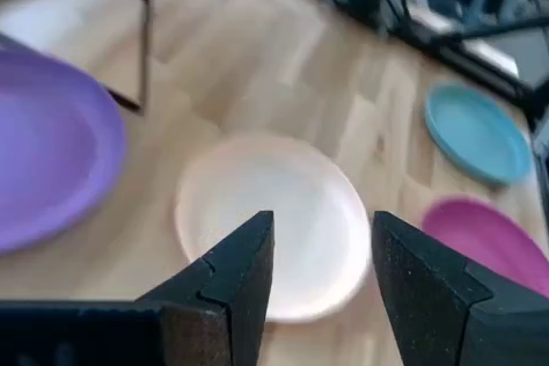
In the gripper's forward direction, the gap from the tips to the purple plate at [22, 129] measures 0.214 m.
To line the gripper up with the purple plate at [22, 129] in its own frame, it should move 0.246 m left and 0.027 m down.
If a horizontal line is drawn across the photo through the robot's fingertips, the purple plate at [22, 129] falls above it.
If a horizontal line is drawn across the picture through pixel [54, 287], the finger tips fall above it.
